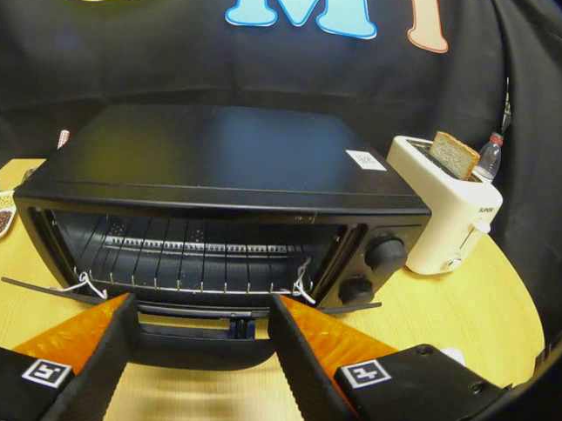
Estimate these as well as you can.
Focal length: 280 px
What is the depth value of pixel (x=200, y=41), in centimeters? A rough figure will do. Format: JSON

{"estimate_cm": 45}

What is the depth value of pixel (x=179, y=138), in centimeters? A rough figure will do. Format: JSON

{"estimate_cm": 24}

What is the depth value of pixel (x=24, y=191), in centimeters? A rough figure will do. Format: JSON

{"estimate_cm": 14}

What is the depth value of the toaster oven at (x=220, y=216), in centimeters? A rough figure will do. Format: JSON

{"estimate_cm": 17}

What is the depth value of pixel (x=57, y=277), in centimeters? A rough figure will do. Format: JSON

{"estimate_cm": 20}

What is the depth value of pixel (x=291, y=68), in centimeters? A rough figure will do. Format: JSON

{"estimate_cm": 54}

